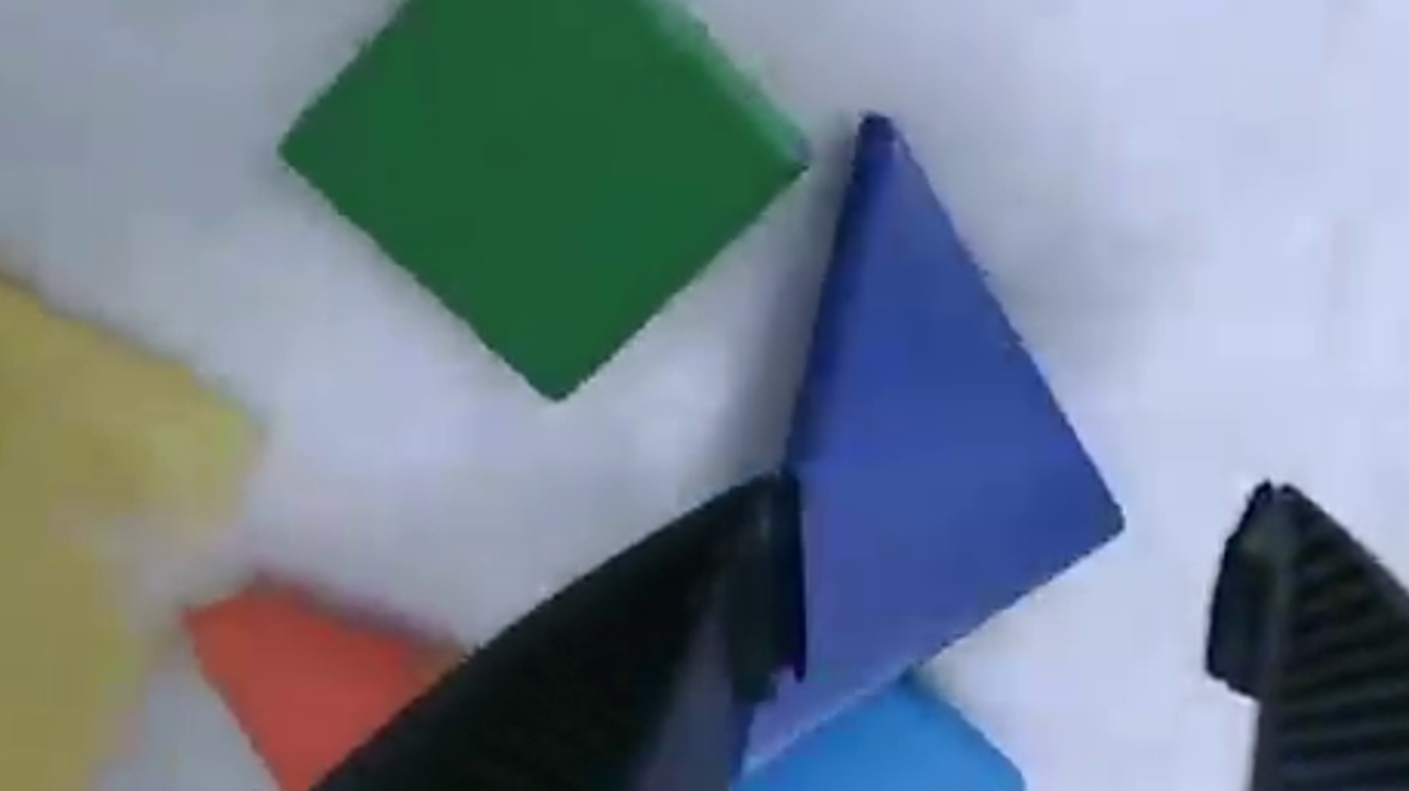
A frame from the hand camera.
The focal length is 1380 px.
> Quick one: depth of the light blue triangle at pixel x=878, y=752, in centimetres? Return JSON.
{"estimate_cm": 14.9}
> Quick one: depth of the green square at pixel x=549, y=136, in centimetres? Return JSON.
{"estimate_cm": 12.5}
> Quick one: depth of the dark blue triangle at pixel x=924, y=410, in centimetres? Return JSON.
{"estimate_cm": 13.0}
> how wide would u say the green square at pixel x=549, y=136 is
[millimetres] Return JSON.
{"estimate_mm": 35}
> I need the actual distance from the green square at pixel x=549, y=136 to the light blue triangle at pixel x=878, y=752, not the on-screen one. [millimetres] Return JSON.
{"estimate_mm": 73}
